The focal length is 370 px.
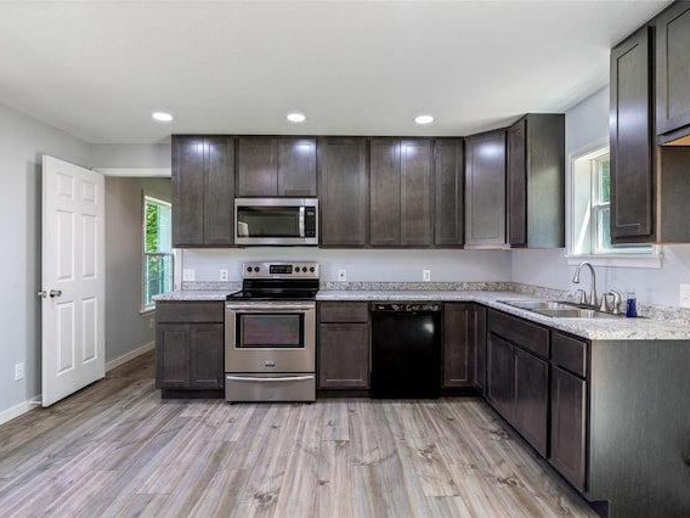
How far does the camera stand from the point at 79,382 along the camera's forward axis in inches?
135

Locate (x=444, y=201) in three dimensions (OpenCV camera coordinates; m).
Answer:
(0.97, -0.56, 3.58)

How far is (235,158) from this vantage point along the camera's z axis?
3514mm

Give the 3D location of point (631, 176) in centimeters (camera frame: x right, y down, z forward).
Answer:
(145, -42, 185)

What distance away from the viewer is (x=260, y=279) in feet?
12.3

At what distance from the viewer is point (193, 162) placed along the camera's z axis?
3502 mm

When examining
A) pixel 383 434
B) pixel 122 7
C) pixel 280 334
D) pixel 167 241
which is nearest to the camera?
pixel 122 7

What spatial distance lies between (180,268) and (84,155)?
4.88ft

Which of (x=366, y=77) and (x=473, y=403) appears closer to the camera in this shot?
(x=366, y=77)

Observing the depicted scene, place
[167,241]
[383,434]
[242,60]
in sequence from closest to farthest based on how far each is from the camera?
[242,60], [383,434], [167,241]

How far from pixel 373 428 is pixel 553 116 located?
2835 millimetres

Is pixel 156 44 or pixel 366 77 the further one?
pixel 366 77

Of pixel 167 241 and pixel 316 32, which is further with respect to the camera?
pixel 167 241

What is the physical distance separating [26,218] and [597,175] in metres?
4.54

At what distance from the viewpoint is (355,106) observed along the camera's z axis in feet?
9.26

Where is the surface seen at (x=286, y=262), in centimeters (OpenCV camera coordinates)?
(-62, 3, 381)

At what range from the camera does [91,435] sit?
8.60 feet

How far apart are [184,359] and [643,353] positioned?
3.26 meters

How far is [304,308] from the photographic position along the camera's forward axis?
3.22 meters

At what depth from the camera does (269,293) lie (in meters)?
3.60

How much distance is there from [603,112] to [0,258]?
4.48 meters

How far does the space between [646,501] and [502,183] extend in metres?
2.39

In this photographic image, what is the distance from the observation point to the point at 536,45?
6.55 feet
